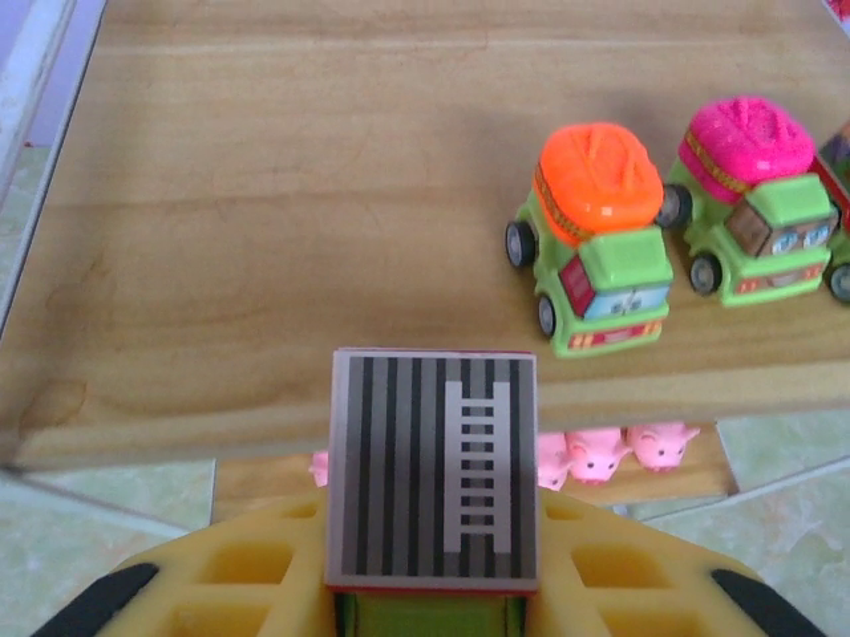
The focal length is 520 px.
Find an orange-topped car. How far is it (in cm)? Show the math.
Location: (589, 235)
Edge pixels: (574, 126), (599, 352)
Size in the image = sqrt((599 - 574)^2 + (352 - 126)^2) = 227 px
True size: about 5.5 cm
Depth = focal length * true size / size in the image = 520 * 5.5 / 227 = 12.6 cm
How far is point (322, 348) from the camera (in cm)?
13.2
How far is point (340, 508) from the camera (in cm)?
6.3
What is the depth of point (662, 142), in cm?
17.5
